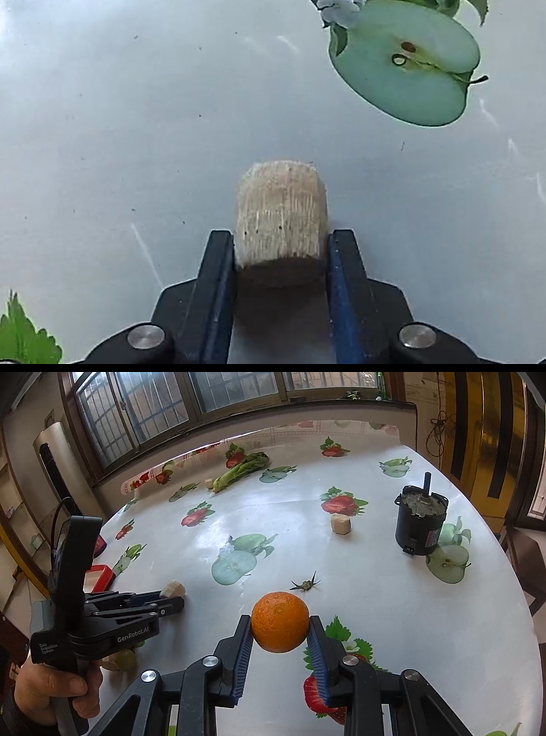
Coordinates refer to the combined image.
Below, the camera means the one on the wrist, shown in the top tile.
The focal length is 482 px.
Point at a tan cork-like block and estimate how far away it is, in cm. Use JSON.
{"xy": [280, 223], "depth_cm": 11.0}
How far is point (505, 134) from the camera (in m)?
0.156
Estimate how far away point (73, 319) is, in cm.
11.7
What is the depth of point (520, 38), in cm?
18.0
